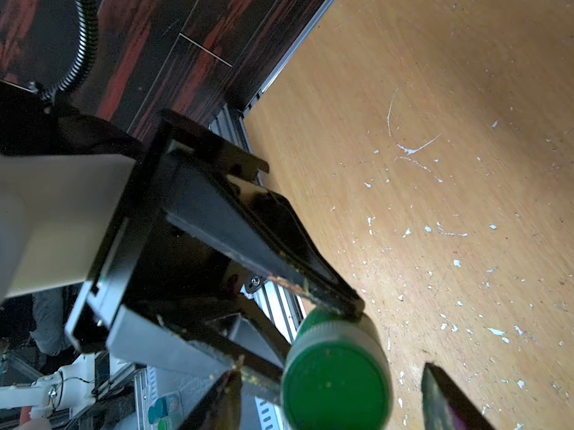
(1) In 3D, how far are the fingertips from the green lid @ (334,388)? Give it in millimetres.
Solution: Approximately 16mm.
